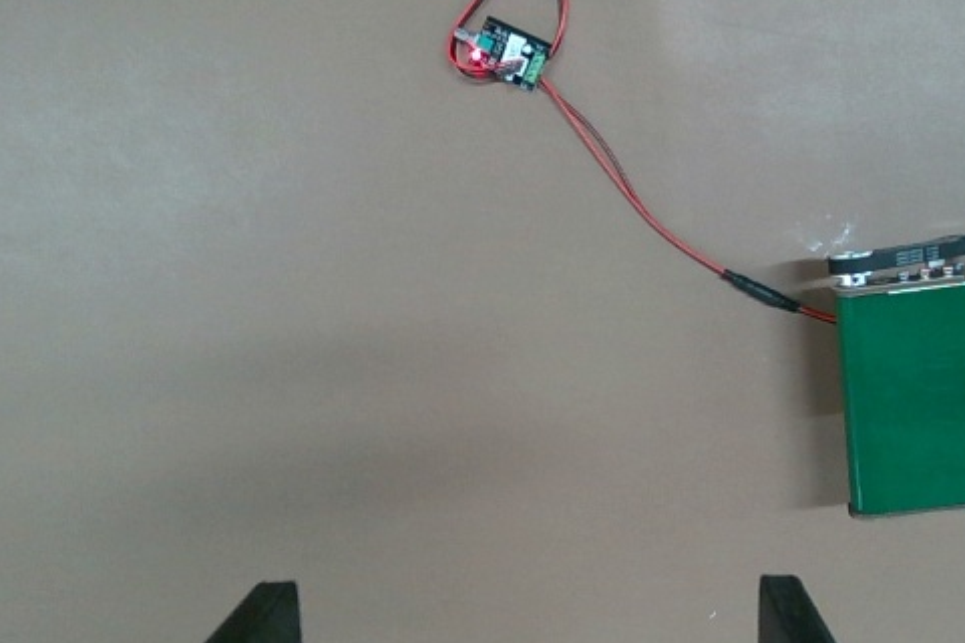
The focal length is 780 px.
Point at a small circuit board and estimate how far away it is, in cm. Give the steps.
Position in the image: (507, 51)
Edges: (473, 38), (542, 69)
Apparent size = sqrt((542 - 473)**2 + (69 - 38)**2) = 76 px
True size ~ 5.2 cm
Depth = focal length * true size / apparent size = 780 * 5.2 / 76 = 53.4 cm
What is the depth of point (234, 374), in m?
0.582
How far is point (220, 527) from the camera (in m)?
0.600
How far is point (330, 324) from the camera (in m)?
0.575
